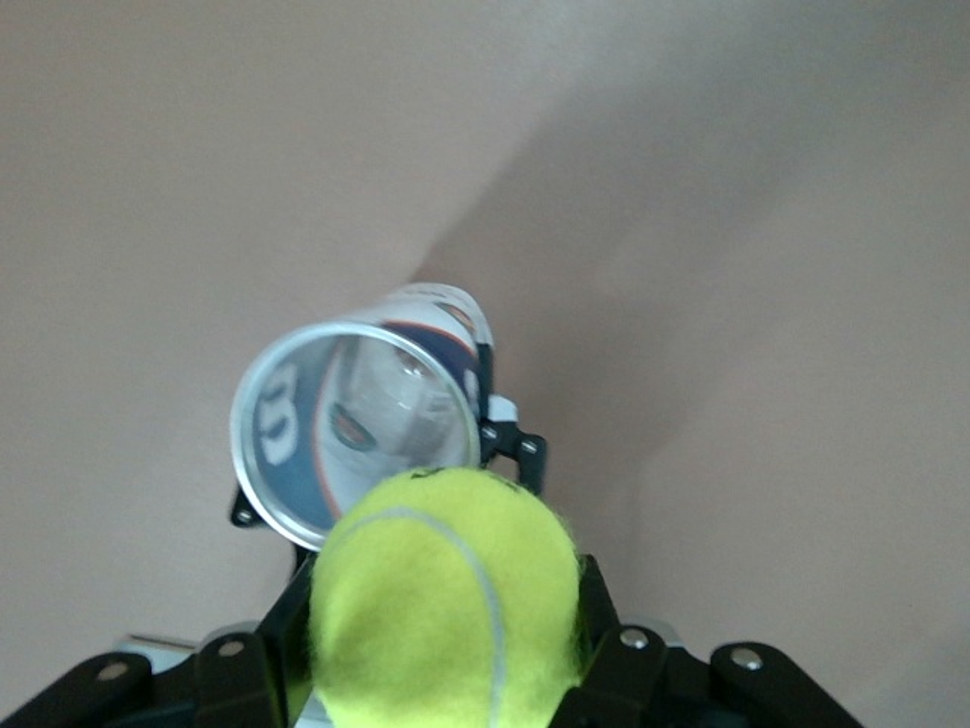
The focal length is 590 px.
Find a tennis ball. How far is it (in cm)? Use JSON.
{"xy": [447, 599], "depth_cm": 11.6}
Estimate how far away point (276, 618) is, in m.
0.125
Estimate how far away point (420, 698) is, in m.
0.112
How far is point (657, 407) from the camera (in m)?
0.390
